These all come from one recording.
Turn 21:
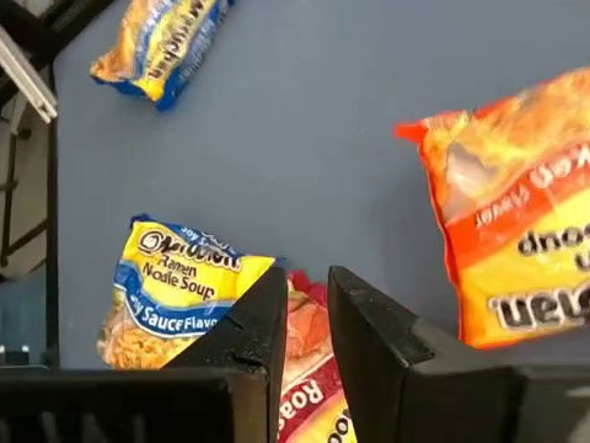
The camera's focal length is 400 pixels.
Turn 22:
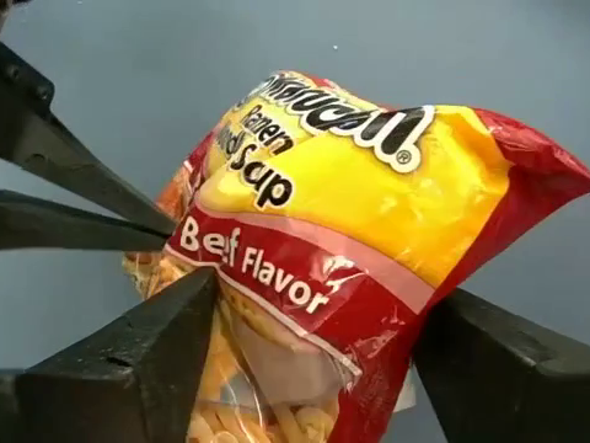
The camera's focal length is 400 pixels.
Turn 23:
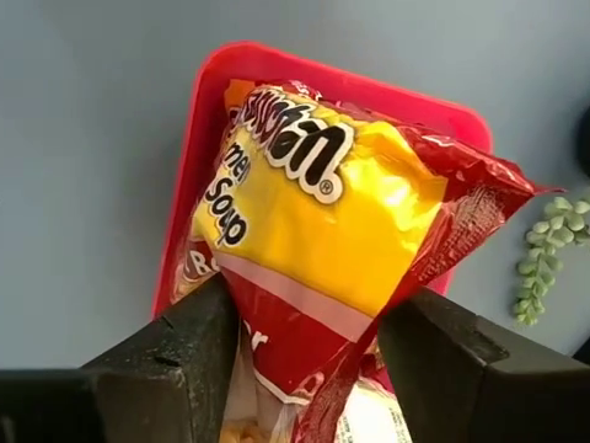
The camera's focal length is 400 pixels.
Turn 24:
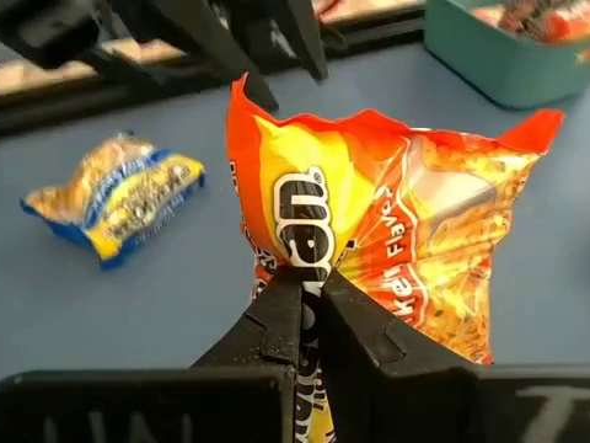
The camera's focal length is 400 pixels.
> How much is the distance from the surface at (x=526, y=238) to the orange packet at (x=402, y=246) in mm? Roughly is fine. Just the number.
261
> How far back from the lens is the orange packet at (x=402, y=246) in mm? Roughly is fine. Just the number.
116
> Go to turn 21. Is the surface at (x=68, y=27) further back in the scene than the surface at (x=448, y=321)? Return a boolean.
True
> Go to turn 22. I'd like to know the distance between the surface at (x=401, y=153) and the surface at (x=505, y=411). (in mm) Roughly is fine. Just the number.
50
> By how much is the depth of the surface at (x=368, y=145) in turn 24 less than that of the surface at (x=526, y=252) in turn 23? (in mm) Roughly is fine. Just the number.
160
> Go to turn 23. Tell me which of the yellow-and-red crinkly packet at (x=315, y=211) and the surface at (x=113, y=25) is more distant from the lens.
surface at (x=113, y=25)
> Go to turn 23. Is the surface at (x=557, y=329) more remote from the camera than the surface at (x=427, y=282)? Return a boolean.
True
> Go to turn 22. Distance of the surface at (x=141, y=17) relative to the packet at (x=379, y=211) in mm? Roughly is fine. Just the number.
228
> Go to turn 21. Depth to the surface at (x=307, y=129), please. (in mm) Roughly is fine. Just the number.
267
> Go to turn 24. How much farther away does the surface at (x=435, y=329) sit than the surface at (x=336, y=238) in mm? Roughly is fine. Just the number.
27
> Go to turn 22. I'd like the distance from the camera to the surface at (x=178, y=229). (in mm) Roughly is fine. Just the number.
120
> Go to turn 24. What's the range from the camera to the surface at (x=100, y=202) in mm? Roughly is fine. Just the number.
324
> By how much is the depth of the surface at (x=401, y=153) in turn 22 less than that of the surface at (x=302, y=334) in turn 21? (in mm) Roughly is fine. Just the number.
108
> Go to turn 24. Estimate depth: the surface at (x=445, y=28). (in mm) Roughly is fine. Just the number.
465
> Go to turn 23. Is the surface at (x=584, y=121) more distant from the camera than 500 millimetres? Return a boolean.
False
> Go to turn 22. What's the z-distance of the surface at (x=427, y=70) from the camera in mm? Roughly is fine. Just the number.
158
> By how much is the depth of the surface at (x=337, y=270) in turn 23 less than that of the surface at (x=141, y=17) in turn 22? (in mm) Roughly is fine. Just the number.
166
